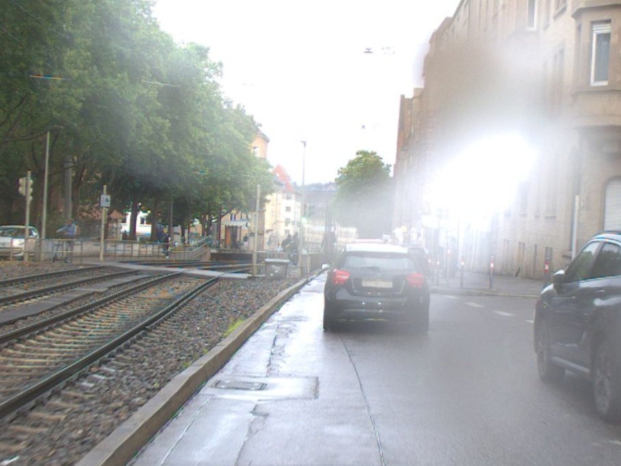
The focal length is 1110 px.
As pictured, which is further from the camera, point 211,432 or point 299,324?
point 299,324

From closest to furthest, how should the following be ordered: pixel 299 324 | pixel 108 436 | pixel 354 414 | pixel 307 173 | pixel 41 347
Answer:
pixel 108 436
pixel 354 414
pixel 41 347
pixel 299 324
pixel 307 173

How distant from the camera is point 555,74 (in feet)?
128

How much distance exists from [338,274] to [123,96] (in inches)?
1592

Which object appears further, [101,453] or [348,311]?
[348,311]

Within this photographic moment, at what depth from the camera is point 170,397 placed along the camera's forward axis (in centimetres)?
938

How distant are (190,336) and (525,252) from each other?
29338mm

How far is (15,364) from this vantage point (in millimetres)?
13391

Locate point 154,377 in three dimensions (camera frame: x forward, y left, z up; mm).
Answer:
(11437, 1588, -1411)

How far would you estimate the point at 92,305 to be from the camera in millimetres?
24124

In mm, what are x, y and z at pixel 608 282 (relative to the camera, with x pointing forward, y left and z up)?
(9440, -2578, -405)

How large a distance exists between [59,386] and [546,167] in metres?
31.6

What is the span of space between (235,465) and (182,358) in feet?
18.6

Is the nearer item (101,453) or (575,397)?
(101,453)

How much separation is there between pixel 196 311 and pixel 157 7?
57906 mm

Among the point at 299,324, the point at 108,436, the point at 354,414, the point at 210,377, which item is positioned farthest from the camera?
the point at 299,324

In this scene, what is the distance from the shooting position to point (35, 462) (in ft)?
23.6

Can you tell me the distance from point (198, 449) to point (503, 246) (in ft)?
142

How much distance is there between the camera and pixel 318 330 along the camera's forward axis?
58.2ft

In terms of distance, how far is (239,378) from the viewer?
39.0 ft

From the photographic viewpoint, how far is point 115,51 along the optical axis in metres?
58.5

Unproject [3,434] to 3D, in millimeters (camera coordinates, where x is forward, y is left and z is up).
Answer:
(8322, 2259, -1415)

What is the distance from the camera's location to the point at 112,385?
36.0 ft
